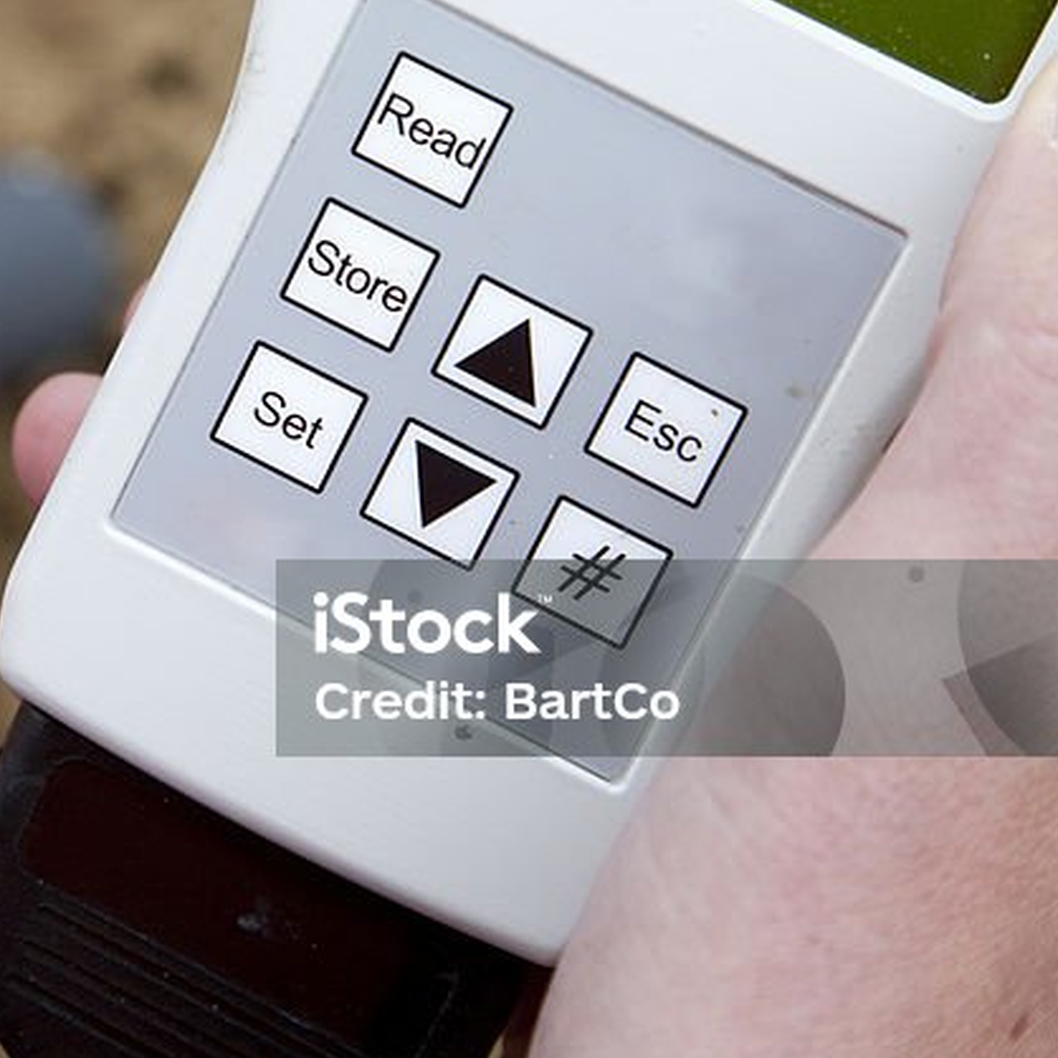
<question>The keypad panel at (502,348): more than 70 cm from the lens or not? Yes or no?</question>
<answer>no</answer>
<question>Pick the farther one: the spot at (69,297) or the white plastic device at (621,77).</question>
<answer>The spot at (69,297) is the more distant one.</answer>
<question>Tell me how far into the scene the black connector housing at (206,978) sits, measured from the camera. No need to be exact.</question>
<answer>Roughly 40 cm.</answer>
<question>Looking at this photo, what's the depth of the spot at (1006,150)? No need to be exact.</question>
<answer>Approximately 38 cm.</answer>
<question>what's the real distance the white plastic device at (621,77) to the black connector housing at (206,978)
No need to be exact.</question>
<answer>It's about 11 cm.</answer>
